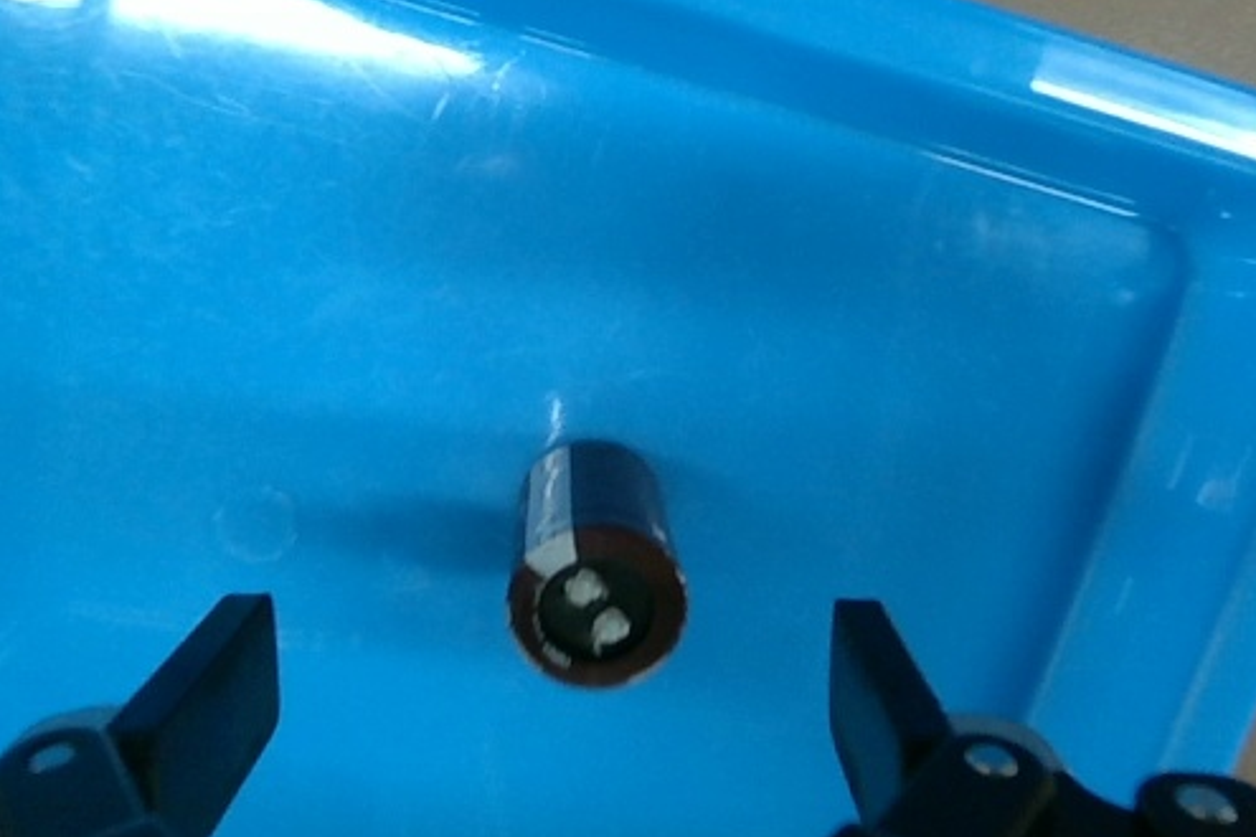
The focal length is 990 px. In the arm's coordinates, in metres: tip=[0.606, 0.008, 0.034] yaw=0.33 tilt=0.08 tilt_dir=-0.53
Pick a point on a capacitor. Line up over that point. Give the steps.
Capacitor: pixel (602, 559)
Spot straight below the gripper: (552, 659)
Error right in the picture ≈ 0.008 m
Error up in the picture ≈ 0.018 m
Picture right, in the arm's axes = (cos(yaw), sin(yaw)) = (cos(0.33), sin(0.33)) = (0.946, 0.324)
Picture up, in the arm's axes = (-sin(yaw), cos(yaw)) = (-0.324, 0.946)
Move = error right · picture right + error up · picture up = 0.008 · (0.946, 0.324) + 0.018 · (-0.324, 0.946) = (0.002, 0.020) m
Goal = tip + move = (0.606, 0.008) + (0.002, 0.020) = (0.608, 0.028) m
Distance to move = √(0.002² + 0.020²) = 0.02010 m
Already lined up (within 0.02 m)? 0.02010 ≥ 0.02, so no
